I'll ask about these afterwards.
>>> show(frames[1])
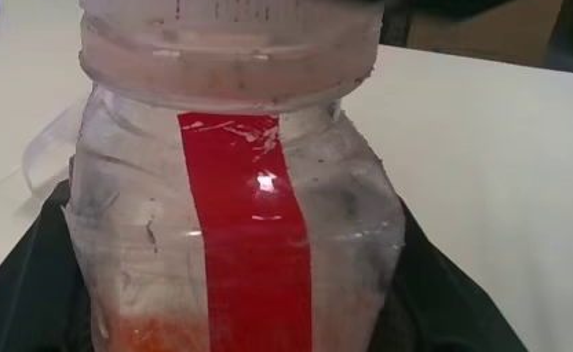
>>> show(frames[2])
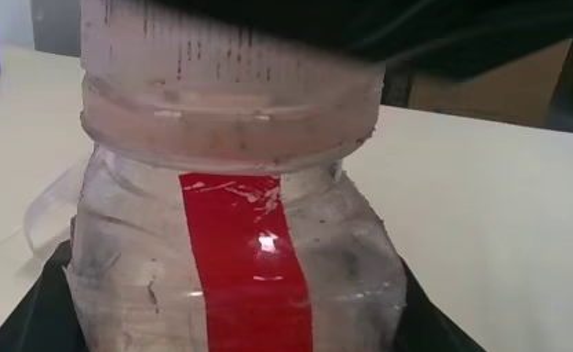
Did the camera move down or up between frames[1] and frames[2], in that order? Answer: up
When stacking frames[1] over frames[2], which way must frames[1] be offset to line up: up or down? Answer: down
